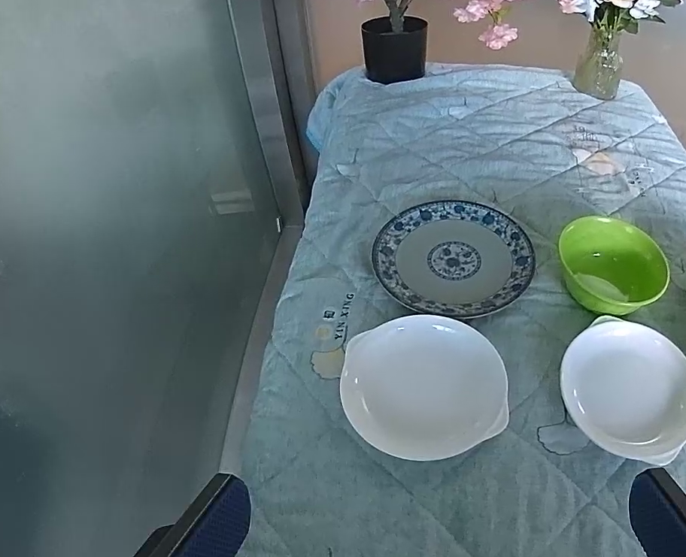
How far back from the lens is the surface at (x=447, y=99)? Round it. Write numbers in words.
Seventy-one centimetres
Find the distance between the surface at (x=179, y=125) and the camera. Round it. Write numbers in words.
Eighty-one centimetres
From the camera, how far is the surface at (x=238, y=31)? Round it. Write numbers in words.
Seventy-eight centimetres
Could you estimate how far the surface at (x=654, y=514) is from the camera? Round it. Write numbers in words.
Seven centimetres
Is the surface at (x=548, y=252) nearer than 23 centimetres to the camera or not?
No
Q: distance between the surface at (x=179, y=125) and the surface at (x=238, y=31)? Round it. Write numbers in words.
Twenty-one centimetres
